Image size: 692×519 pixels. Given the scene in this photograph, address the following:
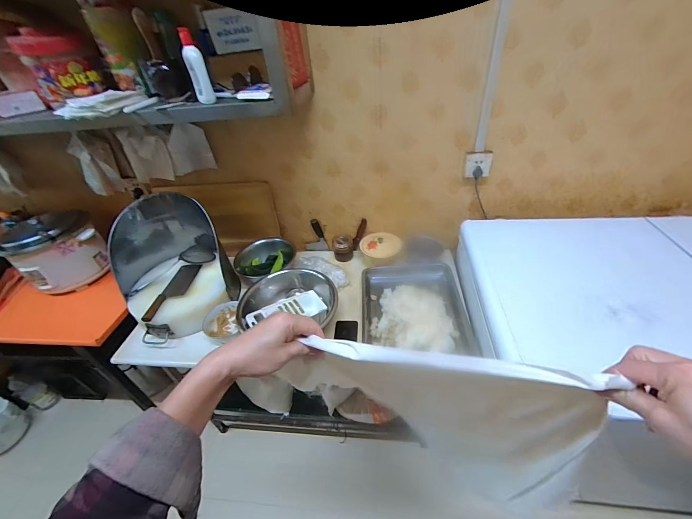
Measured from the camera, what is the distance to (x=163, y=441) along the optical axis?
0.305 metres

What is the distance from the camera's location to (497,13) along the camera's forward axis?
0.794 metres

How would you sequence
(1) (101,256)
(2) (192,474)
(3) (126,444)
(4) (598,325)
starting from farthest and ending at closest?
1. (1) (101,256)
2. (4) (598,325)
3. (2) (192,474)
4. (3) (126,444)

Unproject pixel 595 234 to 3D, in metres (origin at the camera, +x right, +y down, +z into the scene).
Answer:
(0.922, -0.092, 1.109)

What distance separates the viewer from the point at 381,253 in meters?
1.239

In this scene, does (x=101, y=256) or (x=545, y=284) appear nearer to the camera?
(x=545, y=284)

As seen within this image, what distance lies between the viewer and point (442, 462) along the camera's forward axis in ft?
4.175

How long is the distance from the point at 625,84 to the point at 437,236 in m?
0.710

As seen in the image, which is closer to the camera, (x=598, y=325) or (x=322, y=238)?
(x=598, y=325)

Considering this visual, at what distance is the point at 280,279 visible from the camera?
1.100 meters

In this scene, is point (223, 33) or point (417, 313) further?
point (417, 313)

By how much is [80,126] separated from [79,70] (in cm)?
24.8

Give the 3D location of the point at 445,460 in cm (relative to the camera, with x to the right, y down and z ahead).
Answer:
(42.4, 85.7, 127.3)

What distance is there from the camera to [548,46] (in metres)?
0.846

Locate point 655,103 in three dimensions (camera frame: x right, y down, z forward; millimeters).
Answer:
(969, -487, 937)

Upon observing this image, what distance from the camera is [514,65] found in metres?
0.886

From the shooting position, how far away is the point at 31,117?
86.3 centimetres

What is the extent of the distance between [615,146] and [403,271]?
32.53 inches

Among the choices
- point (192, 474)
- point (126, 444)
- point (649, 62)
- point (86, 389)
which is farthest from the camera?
point (86, 389)

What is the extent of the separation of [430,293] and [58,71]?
124.5 centimetres

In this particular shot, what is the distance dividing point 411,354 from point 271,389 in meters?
1.189

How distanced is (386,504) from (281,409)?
1.996 ft

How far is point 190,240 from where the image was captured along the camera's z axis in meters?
1.262
